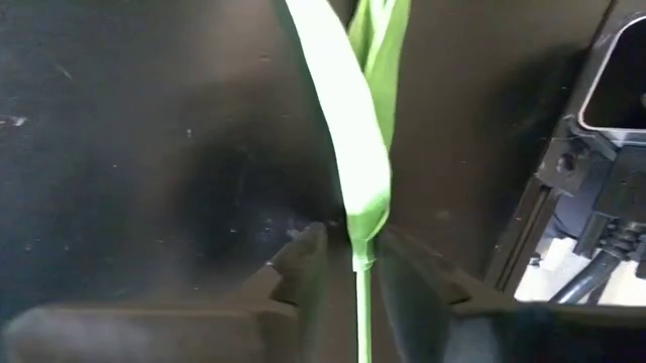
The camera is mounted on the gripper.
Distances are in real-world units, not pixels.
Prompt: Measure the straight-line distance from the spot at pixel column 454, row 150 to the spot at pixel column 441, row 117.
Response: That's roughly 1cm.

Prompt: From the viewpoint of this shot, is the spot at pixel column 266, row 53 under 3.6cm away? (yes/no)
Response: no

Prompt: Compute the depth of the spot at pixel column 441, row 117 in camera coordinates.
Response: 10cm or so.

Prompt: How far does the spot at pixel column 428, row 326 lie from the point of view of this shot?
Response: Somewhere near 7cm.

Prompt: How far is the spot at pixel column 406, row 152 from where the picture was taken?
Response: The spot at pixel column 406, row 152 sits about 10cm away.

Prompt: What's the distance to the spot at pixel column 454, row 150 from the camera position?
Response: Looks like 10cm.

